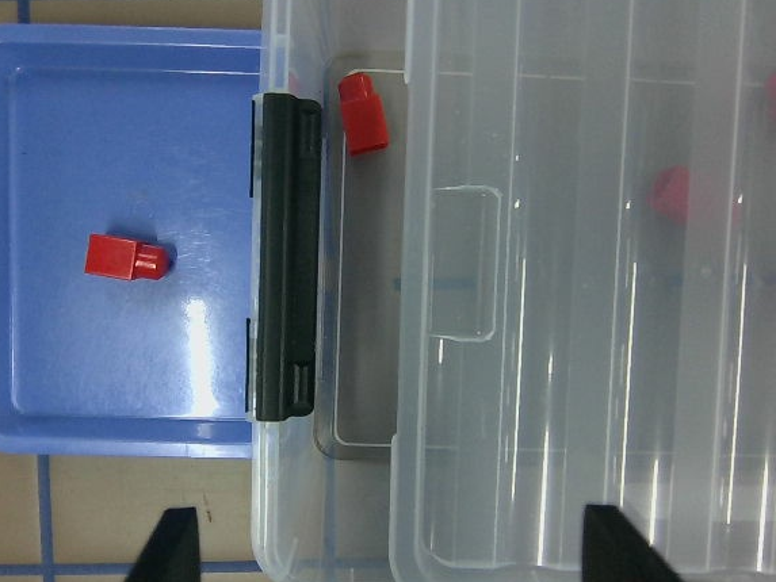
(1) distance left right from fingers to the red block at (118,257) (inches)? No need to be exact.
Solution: 7 inches left
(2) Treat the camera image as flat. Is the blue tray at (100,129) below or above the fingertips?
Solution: above
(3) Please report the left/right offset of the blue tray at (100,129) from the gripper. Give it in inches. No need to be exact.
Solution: 8 inches left
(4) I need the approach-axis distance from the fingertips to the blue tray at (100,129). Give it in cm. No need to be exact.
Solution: 36 centimetres
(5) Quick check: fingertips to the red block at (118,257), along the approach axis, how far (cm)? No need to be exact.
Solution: 33 centimetres
